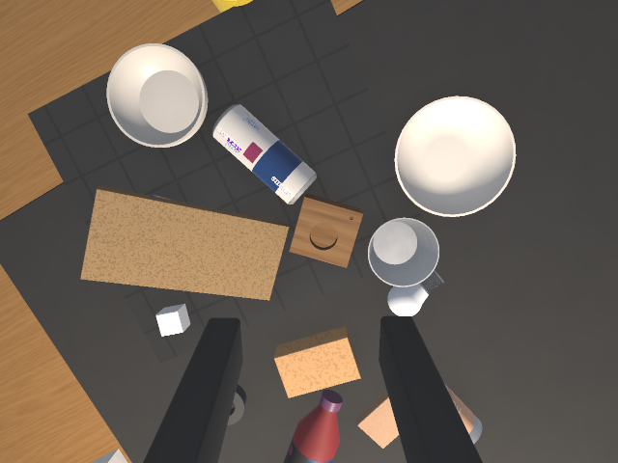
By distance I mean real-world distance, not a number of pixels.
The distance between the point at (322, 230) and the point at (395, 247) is 4.2 in.
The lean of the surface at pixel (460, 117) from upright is 52 degrees.
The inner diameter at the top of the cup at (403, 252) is 3.2 in.
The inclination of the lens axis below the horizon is 81 degrees.
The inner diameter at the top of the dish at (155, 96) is 4.5 in.
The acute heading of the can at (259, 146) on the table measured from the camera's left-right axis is 42 degrees.
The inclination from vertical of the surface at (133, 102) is 43 degrees.
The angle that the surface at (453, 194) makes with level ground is 32 degrees.
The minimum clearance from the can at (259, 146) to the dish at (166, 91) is 0.7 in.
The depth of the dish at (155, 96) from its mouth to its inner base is 1.6 in.
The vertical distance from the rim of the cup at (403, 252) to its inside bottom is 2.4 in.
